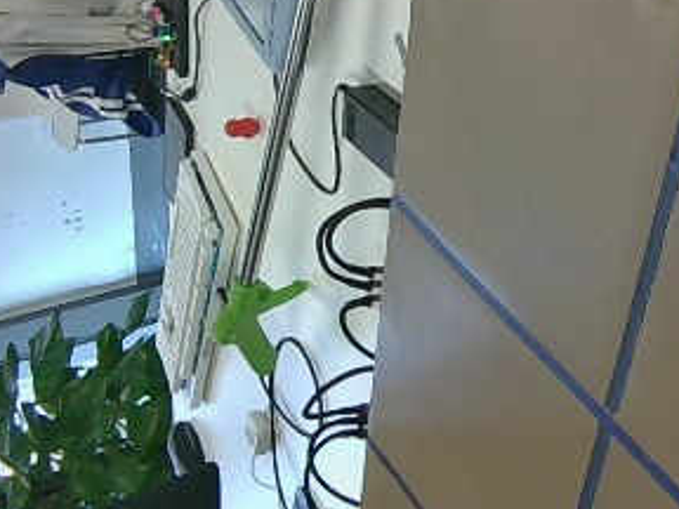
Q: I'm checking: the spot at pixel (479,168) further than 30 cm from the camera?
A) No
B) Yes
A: B)
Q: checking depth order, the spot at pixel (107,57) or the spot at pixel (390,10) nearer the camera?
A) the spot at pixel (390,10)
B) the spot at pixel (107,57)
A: A)
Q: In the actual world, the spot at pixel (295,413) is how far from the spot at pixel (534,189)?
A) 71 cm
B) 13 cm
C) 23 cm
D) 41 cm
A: A)
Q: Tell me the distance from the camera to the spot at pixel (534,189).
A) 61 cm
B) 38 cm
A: A)
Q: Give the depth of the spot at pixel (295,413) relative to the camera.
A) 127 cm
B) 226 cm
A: A)
